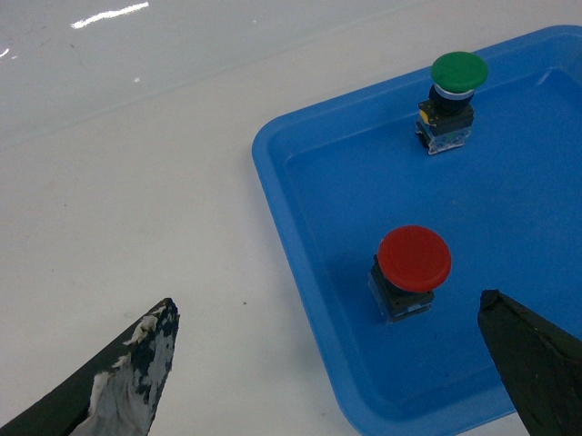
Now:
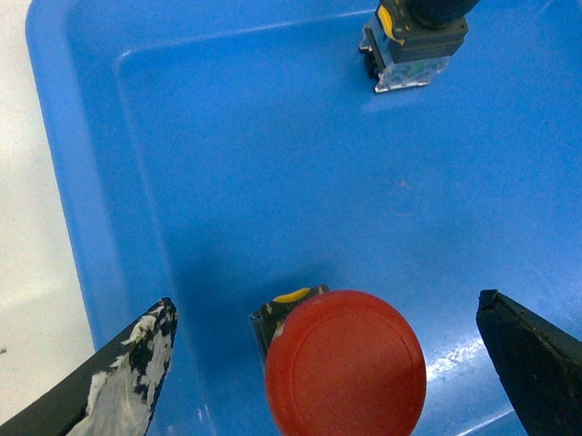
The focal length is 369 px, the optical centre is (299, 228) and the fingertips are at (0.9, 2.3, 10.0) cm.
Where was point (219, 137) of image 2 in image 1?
[342, 191]
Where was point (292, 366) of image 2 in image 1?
[390, 250]
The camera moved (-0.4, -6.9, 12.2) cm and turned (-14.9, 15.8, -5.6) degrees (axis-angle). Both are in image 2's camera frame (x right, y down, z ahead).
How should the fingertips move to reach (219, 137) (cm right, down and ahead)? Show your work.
In image 1: (342, 191)
Lens distortion: small
With the camera's turn undone = (342, 191) rotated by (14.9, -15.8, 5.6) degrees = (247, 88)
Parallax in y = 88 - 137 = -49 px
Pixels from centre = 88 - 228 = -140 px
Depth = (focal length · move down - pixels from centre · move ahead) / parallax = (369 · (-6.9) - (-140) · 12.2) / (-49) = (-2546.1 - (-1708)) / (-49) = -838.1 / (-49) = 17.1 cm
Right of the camera = (x - centre x) · depth / focal length = (219 - 299) · 17.1 / 369 = -3.7 cm
Down from the camera = (y - centre y) · depth / focal length = (137 - 228) · 17.1 / 369 = -4.2 cm
Offset = (right, down, depth) - fingertips = (-3.7, -4.2, 17.1) - (0.9, 2.3, 10.0) = (-4.6, -6.5, 7.1) cm
Between the fingers? no
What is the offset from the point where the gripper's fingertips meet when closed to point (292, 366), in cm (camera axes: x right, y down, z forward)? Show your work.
In image 1: (390, 250)
Lens distortion: small
With the camera's turn undone = (390, 250) rotated by (14.9, -15.8, 5.6) degrees = (289, 157)
Parallax in y = 157 - 366 = -209 px
Pixels from centre = 157 - 228 = -71 px
Depth = (focal length · move down - pixels from centre · move ahead) / parallax = (369 · (-6.9) - (-71) · 12.2) / (-209) = (-2546.1 - (-866.2)) / (-209) = -1679.9 / (-209) = 8.0 cm
Right of the camera = (x - centre x) · depth / focal length = (292 - 299) · 8.0 / 369 = -0.2 cm
Down from the camera = (y - centre y) · depth / focal length = (366 - 228) · 8.0 / 369 = 3.0 cm
Offset = (right, down, depth) - fingertips = (-0.2, 3.0, 8.0) - (0.9, 2.3, 10.0) = (-1.1, 0.7, -2.0) cm
Between the fingers? yes
